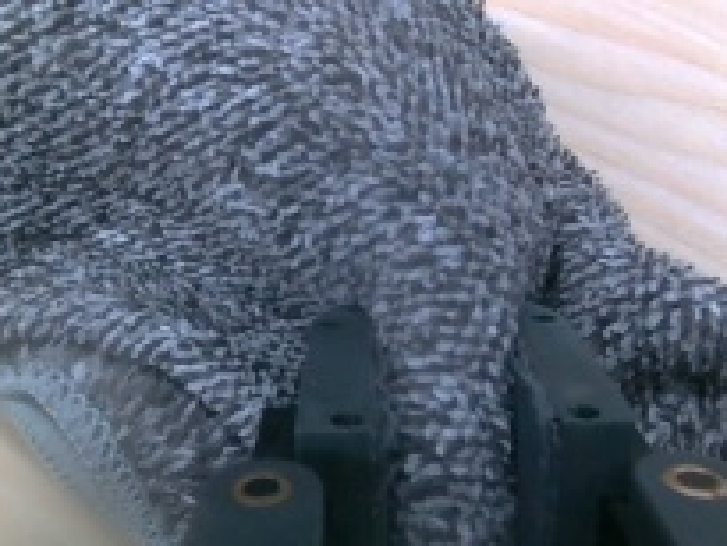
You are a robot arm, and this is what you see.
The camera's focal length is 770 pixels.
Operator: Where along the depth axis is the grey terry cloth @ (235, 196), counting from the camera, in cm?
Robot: Its depth is about 10.5 cm.
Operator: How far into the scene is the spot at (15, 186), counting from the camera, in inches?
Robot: That's 4.3 in.
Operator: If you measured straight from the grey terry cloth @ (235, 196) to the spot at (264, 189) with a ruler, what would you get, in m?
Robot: I get 0.004 m.
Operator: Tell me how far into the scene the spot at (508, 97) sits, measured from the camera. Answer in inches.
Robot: 5.0 in, roughly.
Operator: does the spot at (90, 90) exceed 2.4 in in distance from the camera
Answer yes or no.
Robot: yes
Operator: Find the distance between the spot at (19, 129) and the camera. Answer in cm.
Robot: Approximately 10.8 cm.
